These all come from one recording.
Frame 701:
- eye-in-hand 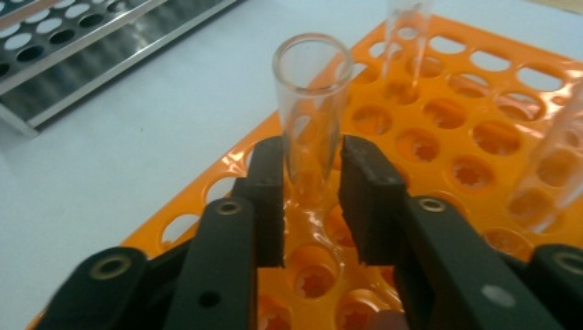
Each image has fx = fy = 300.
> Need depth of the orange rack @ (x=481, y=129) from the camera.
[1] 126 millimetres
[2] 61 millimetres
[1]
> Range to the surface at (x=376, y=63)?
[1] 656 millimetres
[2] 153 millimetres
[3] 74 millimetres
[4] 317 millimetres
[2]
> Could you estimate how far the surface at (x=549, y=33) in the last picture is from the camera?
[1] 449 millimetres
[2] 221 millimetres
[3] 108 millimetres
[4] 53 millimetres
[2]
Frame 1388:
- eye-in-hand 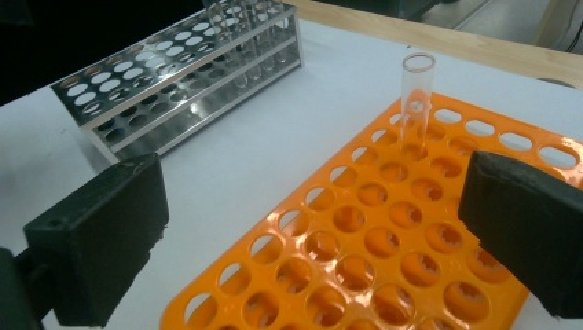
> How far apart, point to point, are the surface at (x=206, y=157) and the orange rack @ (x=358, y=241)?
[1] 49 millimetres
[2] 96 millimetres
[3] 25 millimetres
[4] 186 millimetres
[4]
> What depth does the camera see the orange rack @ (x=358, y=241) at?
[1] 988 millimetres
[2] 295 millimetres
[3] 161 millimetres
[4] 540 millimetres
[3]
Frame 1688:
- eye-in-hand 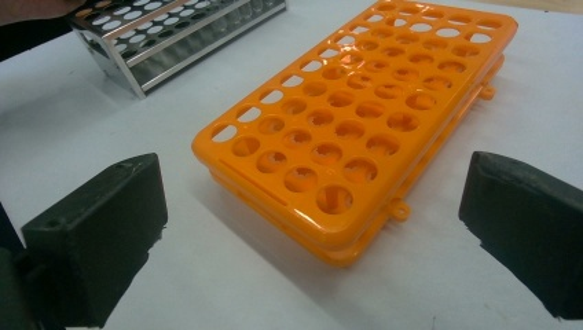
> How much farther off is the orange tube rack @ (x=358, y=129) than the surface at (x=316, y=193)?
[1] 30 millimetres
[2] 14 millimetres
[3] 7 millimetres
[1]
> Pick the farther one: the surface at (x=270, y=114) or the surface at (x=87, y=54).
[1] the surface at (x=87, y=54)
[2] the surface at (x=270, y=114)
[1]
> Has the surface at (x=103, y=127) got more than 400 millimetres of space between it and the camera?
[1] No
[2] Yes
[1]
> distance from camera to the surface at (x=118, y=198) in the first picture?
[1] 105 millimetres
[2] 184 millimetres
[2]
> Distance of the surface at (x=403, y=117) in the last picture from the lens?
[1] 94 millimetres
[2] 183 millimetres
[2]
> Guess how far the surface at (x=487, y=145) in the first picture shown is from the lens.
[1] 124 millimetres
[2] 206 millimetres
[1]
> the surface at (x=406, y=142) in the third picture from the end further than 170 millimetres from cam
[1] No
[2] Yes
[1]
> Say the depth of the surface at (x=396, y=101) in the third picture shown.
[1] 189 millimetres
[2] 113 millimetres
[1]
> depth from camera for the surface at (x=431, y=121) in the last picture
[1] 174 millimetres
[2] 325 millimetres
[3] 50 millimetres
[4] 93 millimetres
[1]
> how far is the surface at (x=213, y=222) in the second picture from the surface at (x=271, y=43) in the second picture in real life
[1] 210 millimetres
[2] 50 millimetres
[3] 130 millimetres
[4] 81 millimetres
[1]
